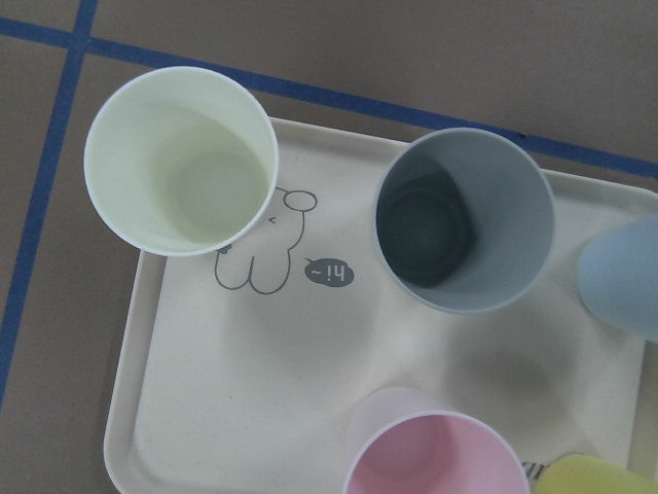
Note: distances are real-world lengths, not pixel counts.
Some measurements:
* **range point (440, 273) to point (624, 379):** 5.0 inches
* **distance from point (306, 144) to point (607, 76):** 7.4 inches
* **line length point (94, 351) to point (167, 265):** 2.5 inches
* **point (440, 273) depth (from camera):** 10.7 inches
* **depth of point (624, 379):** 11.0 inches
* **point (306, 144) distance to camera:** 10.9 inches
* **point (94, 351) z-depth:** 10.5 inches
